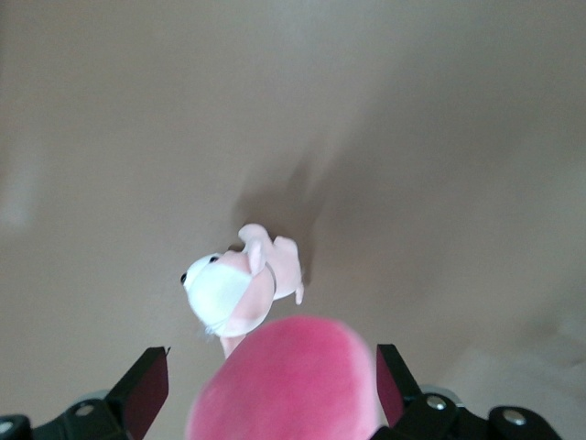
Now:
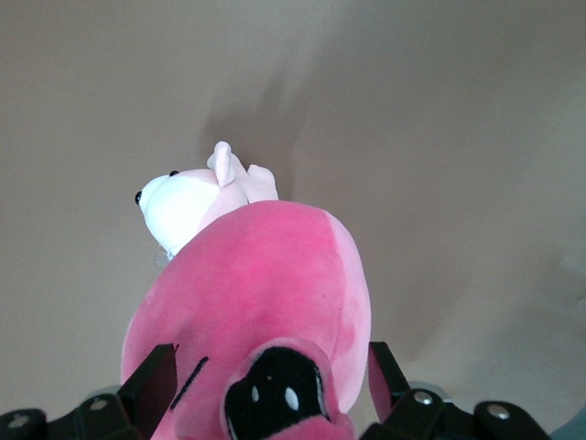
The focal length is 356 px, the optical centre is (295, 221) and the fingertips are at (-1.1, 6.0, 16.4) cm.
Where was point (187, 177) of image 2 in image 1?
[225, 265]
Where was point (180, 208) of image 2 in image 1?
[219, 294]
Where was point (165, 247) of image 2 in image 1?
[205, 323]
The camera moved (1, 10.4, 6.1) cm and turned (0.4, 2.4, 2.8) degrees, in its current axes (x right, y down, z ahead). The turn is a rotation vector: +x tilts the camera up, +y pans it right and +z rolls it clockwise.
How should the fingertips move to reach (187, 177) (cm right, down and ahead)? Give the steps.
Match in image 1: (225, 265)
Lens distortion: small
With the camera's turn undone = (225, 265) rotated by (-0.4, -2.4, -2.8) degrees = (212, 272)
Shift in y = 272 - 177 = 95 px
Pixels from centre = 272 - 221 = 51 px
Depth = (focal length * move down - pixels from centre * move ahead) / shift = (356 * 10.4 - 51 * 6.1) / 95 = (3702.4 - 311.1) / 95 = 3391.3 / 95 = 35.7 cm
Right of the camera = (x - centre x) * depth / focal length = (187 - 295) * 35.7 / 356 = -10.8 cm
Down from the camera = (y - centre y) * depth / focal length = (177 - 221) * 35.7 / 356 = -4.4 cm
From the fingertips = (right, down, depth) - fingertips = (-10.8, -4.4, 35.7) - (-1.1, 6.0, 16.4) = (-9.7, -10.4, 19.3) cm
Would closing now pinch that exact spot? no
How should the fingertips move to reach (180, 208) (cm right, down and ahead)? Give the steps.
Match in image 1: (219, 294)
Lens distortion: small
With the camera's turn undone = (219, 294) rotated by (-0.4, -2.4, -2.8) degrees = (207, 301)
Shift in y = 301 - 208 = 93 px
Pixels from centre = 301 - 221 = 80 px
Depth = (focal length * move down - pixels from centre * move ahead) / shift = (356 * 10.4 - 80 * 6.1) / 93 = (3702.4 - 488) / 93 = 3214.4 / 93 = 34.6 cm
Right of the camera = (x - centre x) * depth / focal length = (180 - 295) * 34.6 / 356 = -11.2 cm
Down from the camera = (y - centre y) * depth / focal length = (208 - 221) * 34.6 / 356 = -1.3 cm
From the fingertips = (right, down, depth) - fingertips = (-11.2, -1.3, 34.6) - (-1.1, 6.0, 16.4) = (-10.1, -7.3, 18.2) cm
Would closing now pinch that exact spot? no
